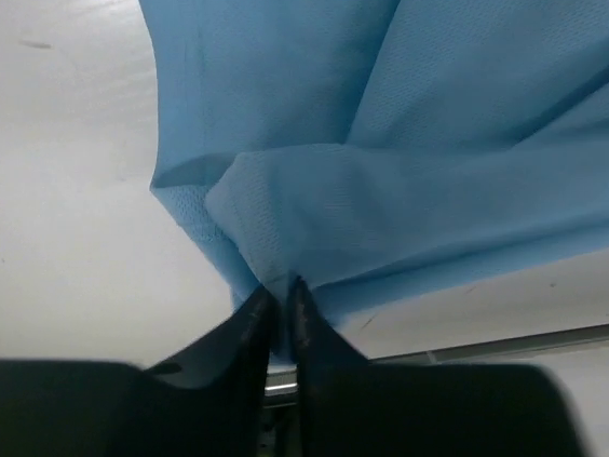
Can you tell how far point 502,184 is from the camera? No need to be exact. Say it as you would aloud.
=> two hundred six millimetres
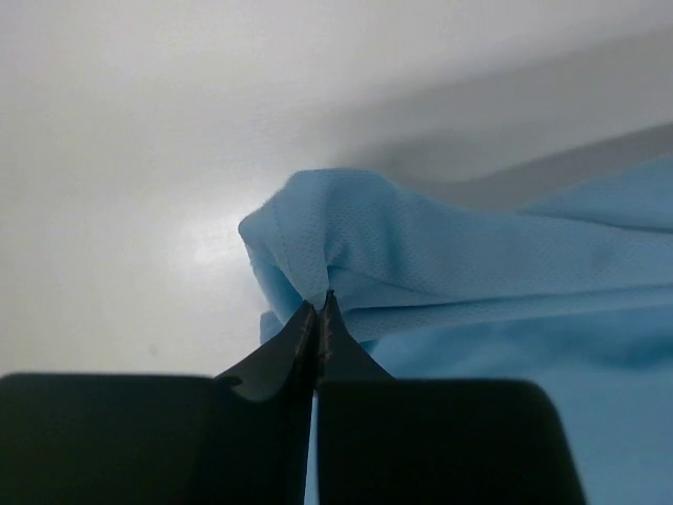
Can you tell how far point 365,143 is from the camera? No need to be exact. Say it as you would aloud.
=> two hundred seventy millimetres
